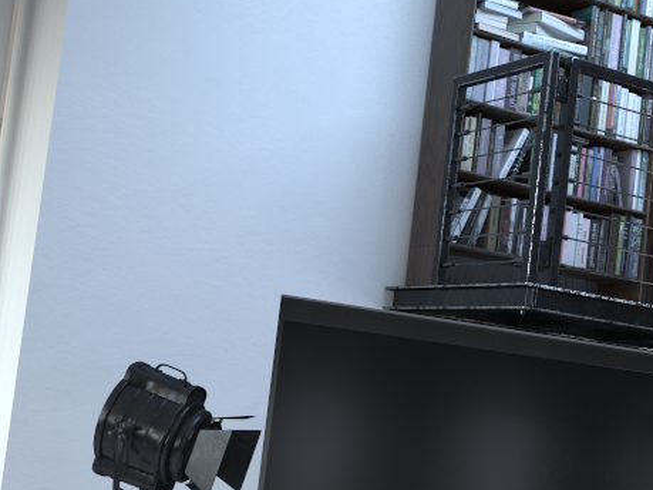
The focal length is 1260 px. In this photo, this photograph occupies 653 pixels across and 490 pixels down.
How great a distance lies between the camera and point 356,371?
205 inches

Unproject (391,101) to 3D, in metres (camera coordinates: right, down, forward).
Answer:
(0.27, -0.59, 5.21)

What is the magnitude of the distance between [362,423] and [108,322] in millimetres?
1207

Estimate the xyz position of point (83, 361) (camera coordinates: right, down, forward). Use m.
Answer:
(-0.87, 0.42, 4.55)

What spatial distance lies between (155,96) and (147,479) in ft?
4.96

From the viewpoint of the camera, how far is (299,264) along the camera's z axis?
4978mm

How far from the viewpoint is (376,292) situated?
5.14 meters

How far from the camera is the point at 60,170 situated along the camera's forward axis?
14.9ft

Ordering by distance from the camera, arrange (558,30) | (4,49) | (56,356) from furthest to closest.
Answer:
(558,30) → (4,49) → (56,356)

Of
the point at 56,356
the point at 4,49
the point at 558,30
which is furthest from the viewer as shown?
the point at 558,30

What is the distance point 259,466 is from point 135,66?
1576 mm

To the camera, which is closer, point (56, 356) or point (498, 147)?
point (56, 356)

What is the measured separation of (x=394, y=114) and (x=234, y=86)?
723 mm

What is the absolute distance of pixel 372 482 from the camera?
5.22 meters

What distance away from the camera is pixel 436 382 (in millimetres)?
5396

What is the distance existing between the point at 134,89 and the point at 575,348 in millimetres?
2383

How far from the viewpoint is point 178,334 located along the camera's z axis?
15.5 feet

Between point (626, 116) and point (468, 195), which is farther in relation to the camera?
point (626, 116)

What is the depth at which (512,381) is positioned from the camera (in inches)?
220

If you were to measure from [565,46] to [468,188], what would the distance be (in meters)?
0.75

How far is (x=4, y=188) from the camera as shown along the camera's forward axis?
196 inches

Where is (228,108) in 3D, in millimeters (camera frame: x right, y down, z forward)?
(-372, -516, 4861)
